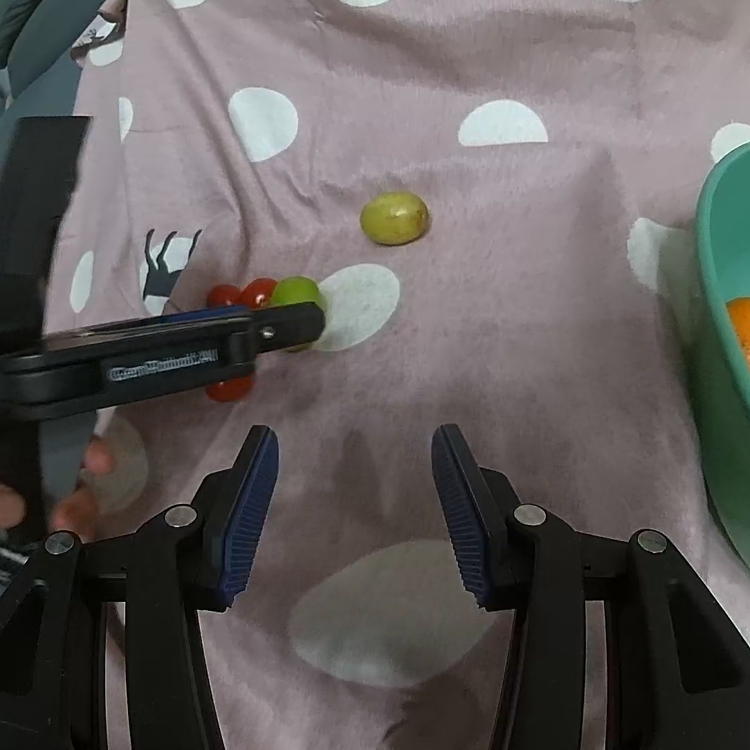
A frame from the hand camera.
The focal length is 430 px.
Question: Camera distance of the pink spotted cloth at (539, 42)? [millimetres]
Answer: 248 millimetres or so.

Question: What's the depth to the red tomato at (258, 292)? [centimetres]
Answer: I'd say 26.8 centimetres.

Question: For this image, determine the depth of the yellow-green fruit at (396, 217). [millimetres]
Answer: 264 millimetres, roughly.

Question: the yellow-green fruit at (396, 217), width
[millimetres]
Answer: I'd estimate 46 millimetres.

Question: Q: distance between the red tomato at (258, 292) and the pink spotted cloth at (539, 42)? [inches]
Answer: About 10.9 inches.

